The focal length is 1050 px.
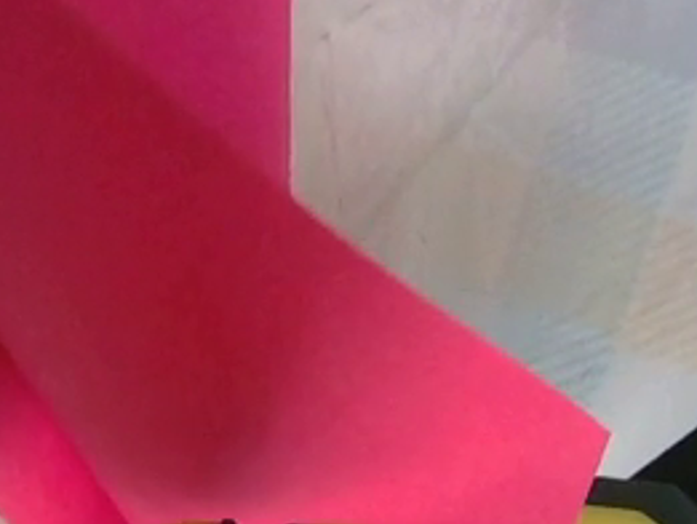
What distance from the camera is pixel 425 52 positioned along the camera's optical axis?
6.56 inches

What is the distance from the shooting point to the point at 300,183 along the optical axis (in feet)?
0.484

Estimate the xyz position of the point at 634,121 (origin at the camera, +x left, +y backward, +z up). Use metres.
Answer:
(-0.076, -0.287, 0.038)

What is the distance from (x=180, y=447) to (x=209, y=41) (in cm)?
4.5

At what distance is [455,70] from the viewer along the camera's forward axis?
178mm

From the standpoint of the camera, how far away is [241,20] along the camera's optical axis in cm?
11.9

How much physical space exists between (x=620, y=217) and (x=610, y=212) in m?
0.012

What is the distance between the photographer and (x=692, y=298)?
457mm

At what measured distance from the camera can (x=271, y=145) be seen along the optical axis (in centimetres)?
13.5

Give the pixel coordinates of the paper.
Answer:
(78,177)

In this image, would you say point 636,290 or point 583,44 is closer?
point 583,44

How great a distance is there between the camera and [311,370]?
9.8cm

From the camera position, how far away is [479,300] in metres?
0.230

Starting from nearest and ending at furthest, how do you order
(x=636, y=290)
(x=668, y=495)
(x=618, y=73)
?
(x=668, y=495) < (x=618, y=73) < (x=636, y=290)

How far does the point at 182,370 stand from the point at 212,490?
15mm

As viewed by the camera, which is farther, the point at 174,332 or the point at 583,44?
the point at 583,44

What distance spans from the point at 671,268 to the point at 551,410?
0.305m

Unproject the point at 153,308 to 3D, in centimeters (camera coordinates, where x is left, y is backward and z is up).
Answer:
(1.7, -9.1, -0.4)
